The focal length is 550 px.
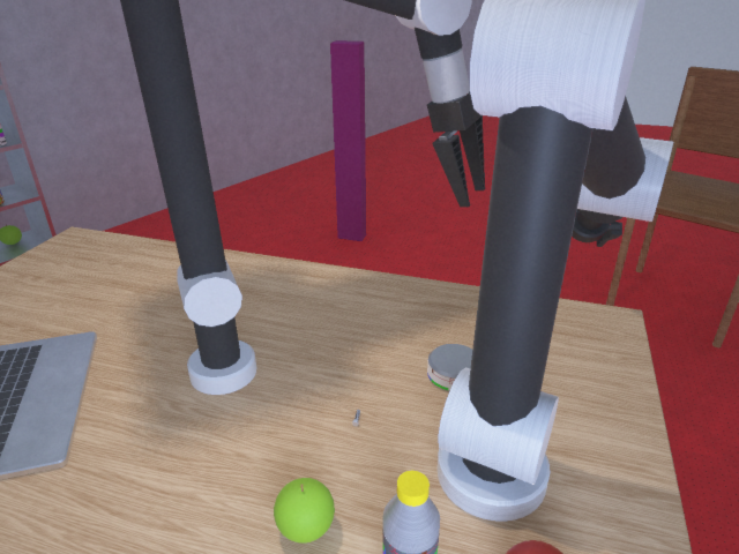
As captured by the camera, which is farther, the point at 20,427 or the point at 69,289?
the point at 69,289

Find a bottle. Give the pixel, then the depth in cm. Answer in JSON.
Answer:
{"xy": [411, 518], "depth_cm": 51.4}

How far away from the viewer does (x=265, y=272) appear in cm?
117.9

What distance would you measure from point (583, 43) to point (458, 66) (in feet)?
1.347

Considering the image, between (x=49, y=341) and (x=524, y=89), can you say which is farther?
(x=49, y=341)

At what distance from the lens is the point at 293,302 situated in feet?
3.534

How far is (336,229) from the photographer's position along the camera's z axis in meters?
2.830

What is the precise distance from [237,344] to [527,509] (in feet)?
1.553

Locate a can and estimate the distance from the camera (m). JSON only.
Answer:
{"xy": [448, 364], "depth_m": 0.859}

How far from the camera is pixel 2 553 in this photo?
62.9 cm

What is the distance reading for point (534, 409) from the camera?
2.036 ft

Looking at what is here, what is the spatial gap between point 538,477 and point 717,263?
7.508ft

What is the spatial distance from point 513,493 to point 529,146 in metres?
0.411

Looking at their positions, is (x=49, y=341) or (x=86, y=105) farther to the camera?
(x=86, y=105)

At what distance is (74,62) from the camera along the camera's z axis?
8.128 feet

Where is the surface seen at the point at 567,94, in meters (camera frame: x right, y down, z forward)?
(0.154, -0.142, 0.431)

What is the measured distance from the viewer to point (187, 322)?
1.022 metres

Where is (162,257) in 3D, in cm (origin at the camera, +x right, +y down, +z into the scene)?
(-46.4, -4.3, 124.1)

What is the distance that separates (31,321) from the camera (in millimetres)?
1029
